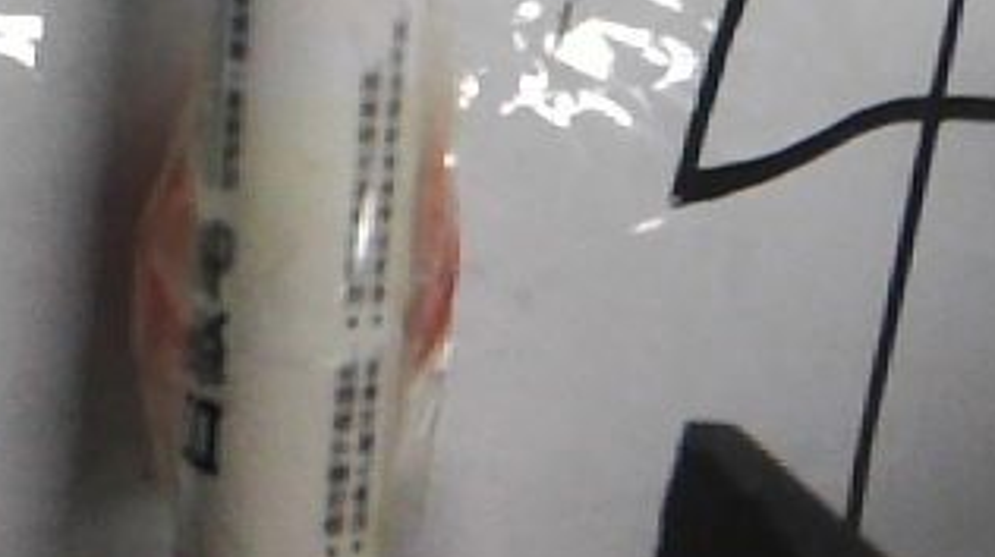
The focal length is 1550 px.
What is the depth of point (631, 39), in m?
0.152
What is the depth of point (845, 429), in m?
0.177
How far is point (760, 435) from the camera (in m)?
0.171
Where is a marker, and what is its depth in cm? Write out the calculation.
Pixel: (325, 67)
Endpoints: (198, 140), (421, 154)
Apparent size = sqrt((421 - 198)^2 + (154 - 140)^2) = 223 px
Physical size: about 1.6 cm
Distance = focal length * physical size / apparent size = 1550 * 1.6 / 223 = 11.1 cm
